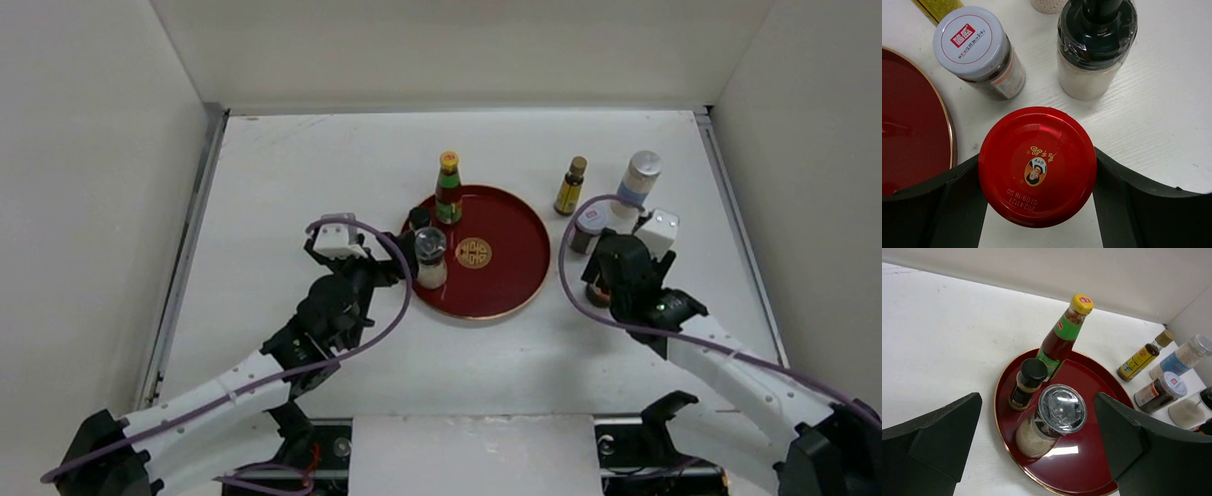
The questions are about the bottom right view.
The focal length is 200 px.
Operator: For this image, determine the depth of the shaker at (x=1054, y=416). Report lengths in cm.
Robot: The camera is separated from the shaker at (x=1054, y=416) by 22.6cm.
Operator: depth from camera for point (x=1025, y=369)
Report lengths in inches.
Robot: From the lens, point (x=1025, y=369) is about 11.3in away.
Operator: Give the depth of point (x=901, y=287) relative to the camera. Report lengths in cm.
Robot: The depth of point (x=901, y=287) is 43.6cm.
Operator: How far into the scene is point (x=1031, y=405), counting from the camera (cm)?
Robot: From where the picture was taken, point (x=1031, y=405) is about 37.8cm away.
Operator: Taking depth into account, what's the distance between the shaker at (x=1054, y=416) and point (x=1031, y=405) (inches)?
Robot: A string stretched from the shaker at (x=1054, y=416) to point (x=1031, y=405) would measure 6.2in.
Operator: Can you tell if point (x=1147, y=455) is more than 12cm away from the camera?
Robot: no
